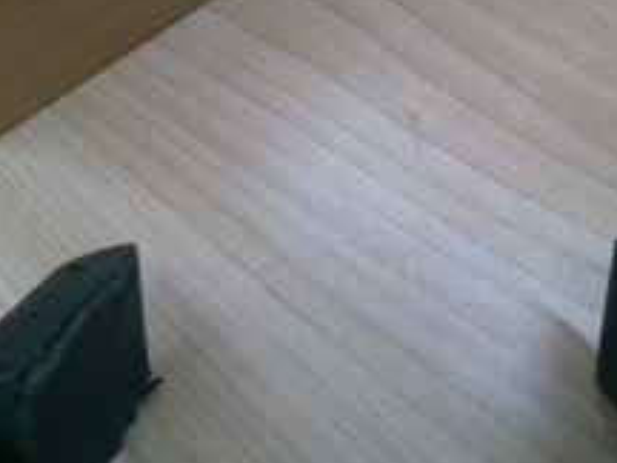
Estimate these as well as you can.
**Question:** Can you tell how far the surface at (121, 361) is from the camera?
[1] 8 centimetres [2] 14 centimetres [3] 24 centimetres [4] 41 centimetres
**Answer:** 1

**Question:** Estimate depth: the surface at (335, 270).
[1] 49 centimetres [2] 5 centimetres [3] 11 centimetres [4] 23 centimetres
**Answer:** 3

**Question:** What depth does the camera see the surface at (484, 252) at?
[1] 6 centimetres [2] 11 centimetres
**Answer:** 2

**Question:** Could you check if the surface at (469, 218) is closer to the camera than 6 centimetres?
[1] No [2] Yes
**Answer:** 1

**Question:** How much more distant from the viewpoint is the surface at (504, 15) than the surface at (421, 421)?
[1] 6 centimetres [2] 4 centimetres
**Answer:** 2

